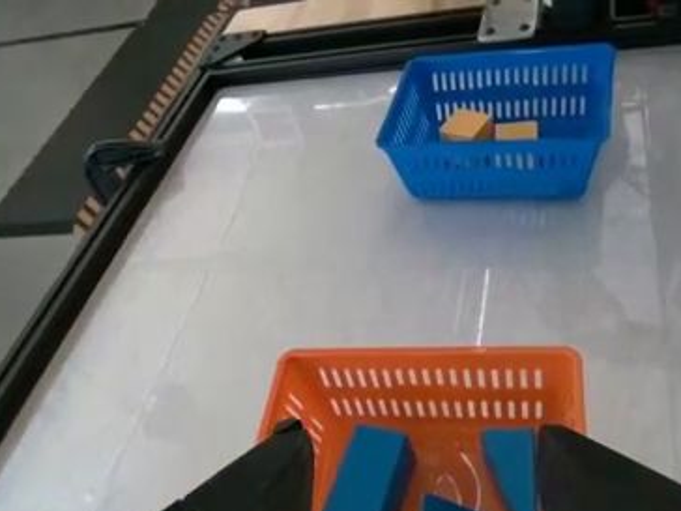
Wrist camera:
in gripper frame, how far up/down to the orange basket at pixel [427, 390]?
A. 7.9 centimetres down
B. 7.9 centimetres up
A

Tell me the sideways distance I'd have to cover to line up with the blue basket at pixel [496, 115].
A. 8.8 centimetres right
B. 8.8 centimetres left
A

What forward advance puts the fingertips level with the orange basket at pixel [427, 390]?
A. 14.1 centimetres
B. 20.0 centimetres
B

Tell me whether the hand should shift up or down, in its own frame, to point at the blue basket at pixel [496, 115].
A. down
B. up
B

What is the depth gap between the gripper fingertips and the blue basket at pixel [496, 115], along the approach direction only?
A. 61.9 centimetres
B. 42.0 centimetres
B

